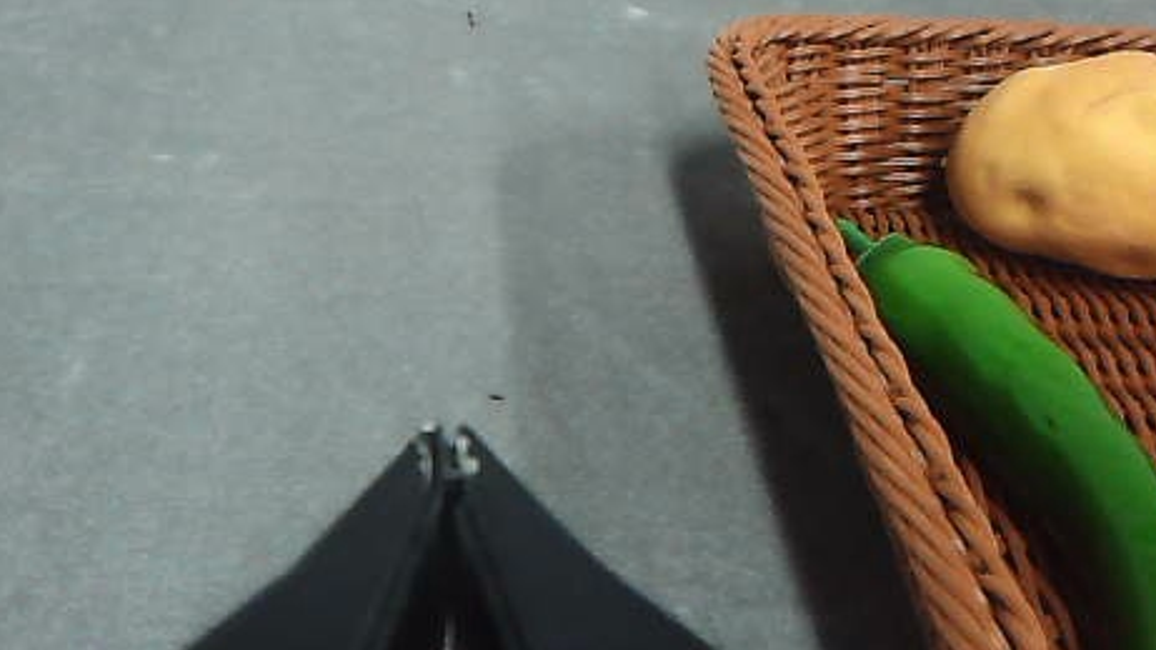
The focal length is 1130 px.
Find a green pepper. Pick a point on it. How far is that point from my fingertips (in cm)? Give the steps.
Where the fingertips would meet: at (445, 465), depth ~ 13.3 cm
Green pepper: at (1037, 423), depth ~ 25.0 cm
Forward = object depth - fingertip depth = 25.0 - 13.3 = 11.7 cm
Right of the fingertips ~ 13.0 cm
Down from the fingertips ~ 1.4 cm
Straight-line distance = sqrt(forward**2 + right**2 + down**2) = sqrt(11.7**2 + 13.0**2 + 1.4**2) = 17.5 cm
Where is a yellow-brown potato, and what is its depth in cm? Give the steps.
Pixel: (1087, 161)
Edges: (1087, 61), (1087, 266)
Apparent span = 266 - 61 = 205 px
Real span ~ 5.8 cm
Depth = focal length * real span / apparent span = 1130 * 5.8 / 205 = 32.0 cm
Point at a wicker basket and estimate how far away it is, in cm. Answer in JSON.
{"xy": [841, 108], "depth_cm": 36.7}
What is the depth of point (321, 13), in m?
0.499
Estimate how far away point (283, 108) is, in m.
0.428
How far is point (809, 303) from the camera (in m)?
0.251
